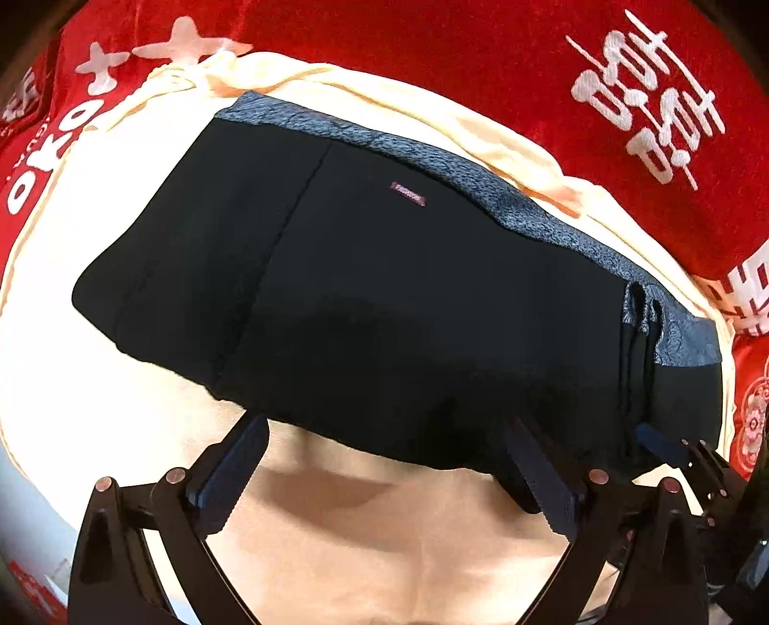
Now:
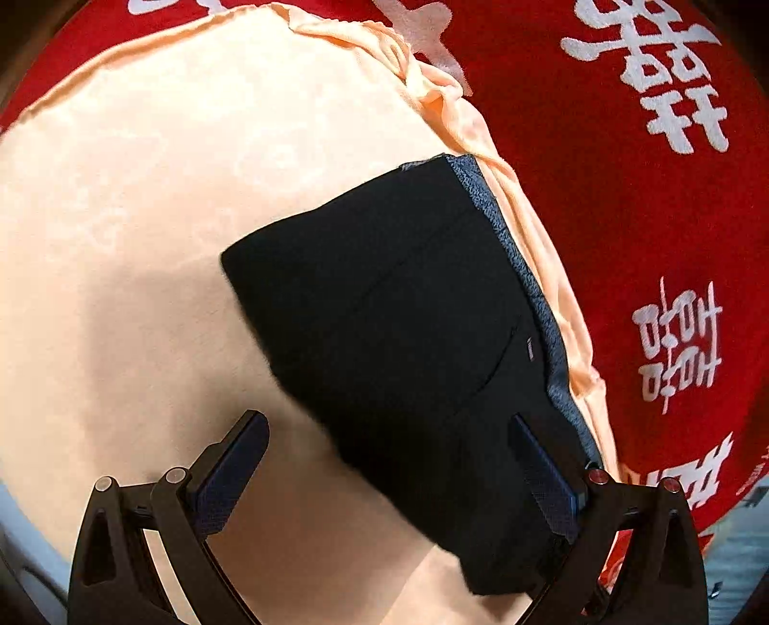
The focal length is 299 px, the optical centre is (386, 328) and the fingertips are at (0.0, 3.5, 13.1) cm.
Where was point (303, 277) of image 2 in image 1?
[156, 270]
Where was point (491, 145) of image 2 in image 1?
[291, 63]
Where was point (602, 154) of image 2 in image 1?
out of view
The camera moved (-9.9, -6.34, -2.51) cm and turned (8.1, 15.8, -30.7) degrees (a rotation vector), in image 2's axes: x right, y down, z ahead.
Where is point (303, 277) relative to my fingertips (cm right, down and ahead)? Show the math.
Same point in image 1: (156, 270)
Lens distortion: too large to triangulate
Estimated depth ≈ 11.8 cm
Right of the camera ≈ -3.4 cm
Down from the camera ≈ -2.1 cm
Offset = (right, down, depth) − fingertips = (-3.4, -2.1, 11.8) − (0.0, 3.5, 13.1) = (-3.4, -5.6, -1.3) cm
Is that point where the fingertips would close? no
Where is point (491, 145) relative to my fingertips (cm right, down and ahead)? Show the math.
Same point in image 1: (291, 63)
Lens distortion: large, but it mostly cancels out here
Corrected for the turn = (291, 63) rotated by (-8.1, -15.8, 30.7) degrees = (350, 87)
Shift in x = 350 − 491 = -141 px
Pixels from centre = 350 − 386 = -36 px
Depth = (focal length × move right − pixels from centre × move ahead) ÷ shift = (299 × (-9.9) − (-36) × (-2.51)) ÷ (-141) = (-2960.1 − 90.36) ÷ (-141) = -3050.46 ÷ (-141) = 21.6 cm
Right of the camera ≈ 9.3 cm
Down from the camera ≈ -16.1 cm
Offset = (right, down, depth) − fingertips = (9.3, -16.1, 21.6) − (0.0, 3.5, 13.1) = (9.3, -19.6, 8.5) cm
Is that point where the fingertips would close? no
